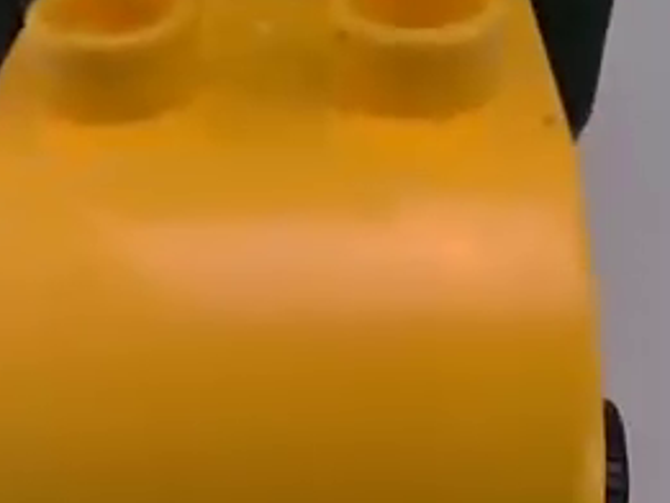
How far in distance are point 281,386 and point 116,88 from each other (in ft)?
0.060

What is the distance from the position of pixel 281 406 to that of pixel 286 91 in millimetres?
18

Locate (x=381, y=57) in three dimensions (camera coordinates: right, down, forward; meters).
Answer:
(0.002, -0.010, 0.053)

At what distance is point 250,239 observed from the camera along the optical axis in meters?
0.049

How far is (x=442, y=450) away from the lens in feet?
0.153

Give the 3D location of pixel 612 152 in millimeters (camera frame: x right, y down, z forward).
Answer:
(47, -16, 182)

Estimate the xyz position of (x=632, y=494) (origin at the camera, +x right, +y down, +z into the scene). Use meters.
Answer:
(0.038, 0.031, 0.128)

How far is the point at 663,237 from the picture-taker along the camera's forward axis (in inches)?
6.49

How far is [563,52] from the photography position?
0.071 m

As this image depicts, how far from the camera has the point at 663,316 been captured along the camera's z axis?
0.151 m

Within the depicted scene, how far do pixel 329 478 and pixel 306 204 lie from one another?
0.013m

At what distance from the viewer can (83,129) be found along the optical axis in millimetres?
53

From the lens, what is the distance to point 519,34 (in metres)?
0.060

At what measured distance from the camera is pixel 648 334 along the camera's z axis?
149mm

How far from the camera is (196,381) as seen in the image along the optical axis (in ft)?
0.153
